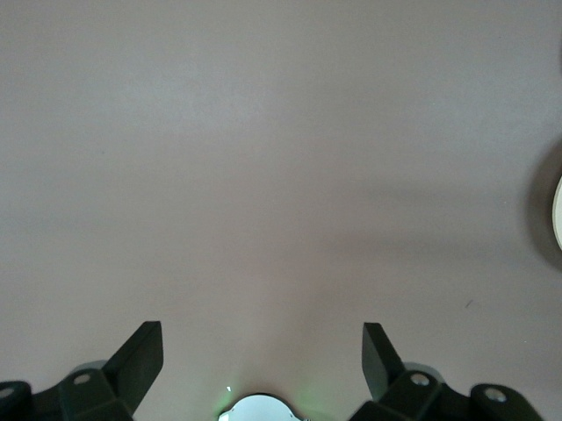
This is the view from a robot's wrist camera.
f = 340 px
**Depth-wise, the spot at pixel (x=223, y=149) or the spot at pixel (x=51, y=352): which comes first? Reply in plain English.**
The spot at pixel (x=223, y=149) is the nearer one.

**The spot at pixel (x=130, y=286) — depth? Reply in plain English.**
Maybe 68.8 cm.

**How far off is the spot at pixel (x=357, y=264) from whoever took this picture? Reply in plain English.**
About 64.6 cm from the camera.

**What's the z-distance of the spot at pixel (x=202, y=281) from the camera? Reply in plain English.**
Depth: 67.4 cm.

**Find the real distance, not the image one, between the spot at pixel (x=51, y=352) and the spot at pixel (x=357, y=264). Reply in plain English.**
It comes to 68.4 cm.

